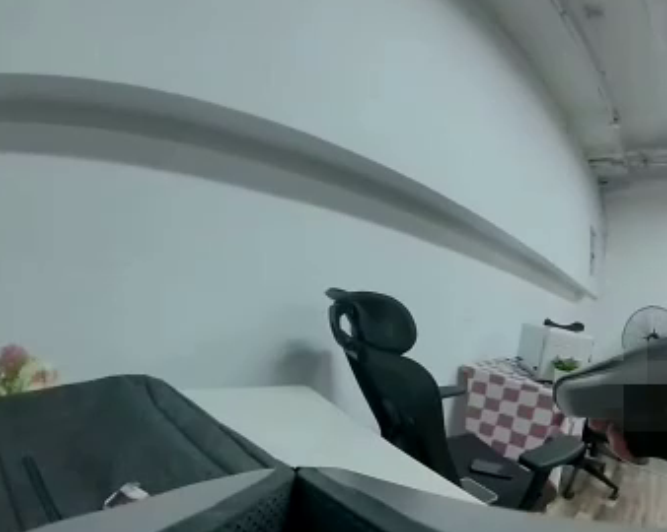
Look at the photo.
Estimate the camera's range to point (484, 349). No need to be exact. Somewhere near 171 cm.
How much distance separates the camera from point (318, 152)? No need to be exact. Depth: 97 cm.
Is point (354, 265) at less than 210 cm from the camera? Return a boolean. true
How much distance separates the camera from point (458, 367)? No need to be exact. Looks like 155 cm.
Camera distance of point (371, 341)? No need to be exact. The depth is 72 cm.
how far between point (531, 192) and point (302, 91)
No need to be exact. Estimated: 166 cm.
